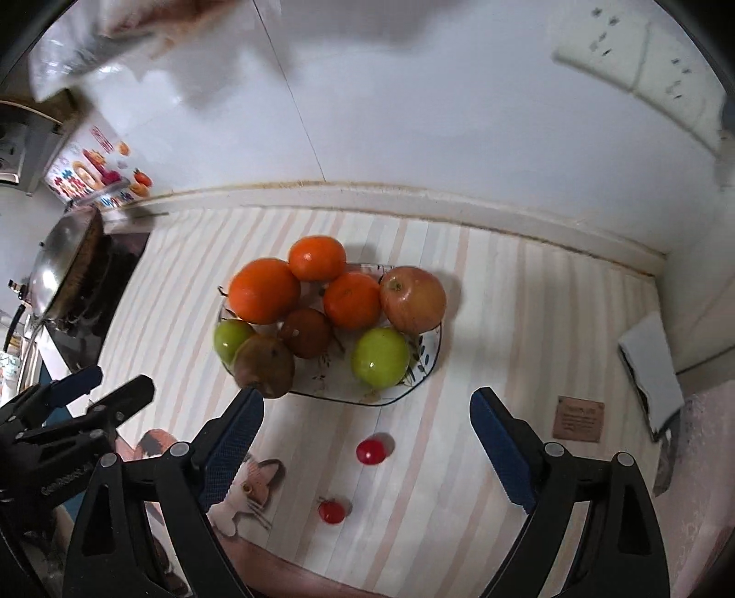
1. Would you say the red apple at (412, 296) is wider than 1 inch?
yep
2. What's the depth to the patterned plate? Report lengths in inches.
roughly 11.9 inches
3. i need the depth for the red cherry tomato at (371, 451)
Report lengths in inches.
roughly 10.0 inches
